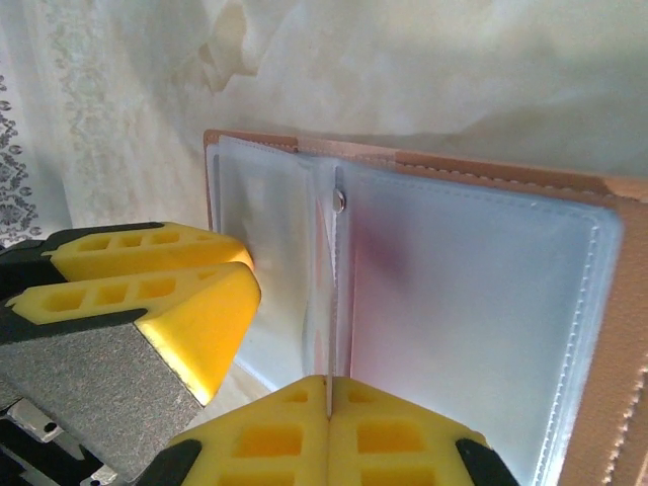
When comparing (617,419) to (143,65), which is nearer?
(617,419)

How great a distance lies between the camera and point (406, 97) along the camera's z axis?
3.66 inches

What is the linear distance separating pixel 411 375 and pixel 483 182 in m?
0.055

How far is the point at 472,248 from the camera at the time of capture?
8.4 cm

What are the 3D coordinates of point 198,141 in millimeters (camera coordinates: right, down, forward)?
(-58, -49, 185)

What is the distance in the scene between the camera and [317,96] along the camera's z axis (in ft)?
0.382

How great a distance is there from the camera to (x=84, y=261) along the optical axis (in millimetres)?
131

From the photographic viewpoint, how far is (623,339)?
0.210 ft

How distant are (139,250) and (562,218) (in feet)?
0.402

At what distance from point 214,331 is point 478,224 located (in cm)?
7.7

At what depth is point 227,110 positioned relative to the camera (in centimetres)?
15.9

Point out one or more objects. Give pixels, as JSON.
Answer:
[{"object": "thin leaf", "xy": [329, 334]}]

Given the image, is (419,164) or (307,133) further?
(307,133)

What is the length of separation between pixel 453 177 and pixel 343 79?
4.3 cm

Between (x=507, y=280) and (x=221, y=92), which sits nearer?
(x=507, y=280)

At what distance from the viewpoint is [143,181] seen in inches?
10.40

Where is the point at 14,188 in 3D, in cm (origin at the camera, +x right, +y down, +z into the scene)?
(-44.8, -8.5, 57.1)

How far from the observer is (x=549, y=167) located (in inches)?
2.72
